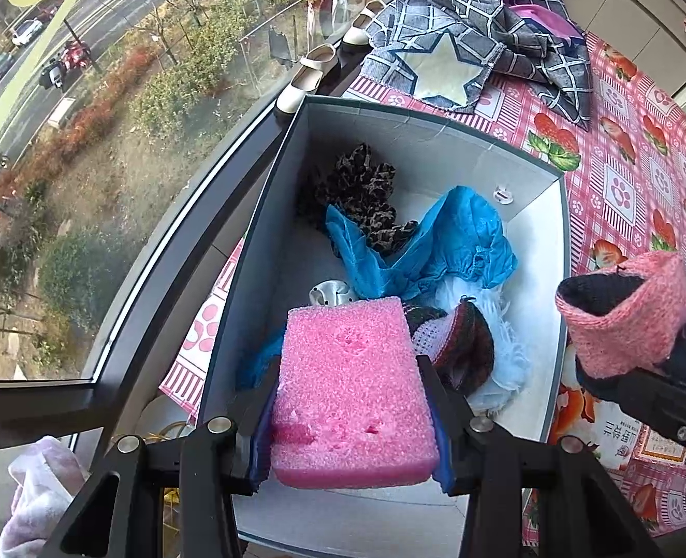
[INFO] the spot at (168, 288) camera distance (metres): 0.63
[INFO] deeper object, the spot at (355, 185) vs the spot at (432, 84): spot at (432, 84)
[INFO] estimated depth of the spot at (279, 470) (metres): 0.07
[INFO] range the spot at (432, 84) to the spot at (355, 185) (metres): 0.19
